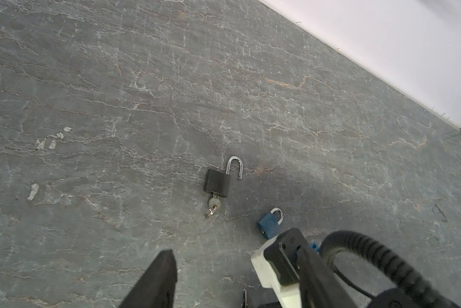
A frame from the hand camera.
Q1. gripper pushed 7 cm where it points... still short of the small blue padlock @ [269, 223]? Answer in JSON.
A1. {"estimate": true}

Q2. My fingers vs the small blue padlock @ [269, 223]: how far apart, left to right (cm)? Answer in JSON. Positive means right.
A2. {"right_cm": 5.3}

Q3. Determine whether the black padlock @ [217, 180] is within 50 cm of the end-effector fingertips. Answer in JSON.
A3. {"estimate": true}

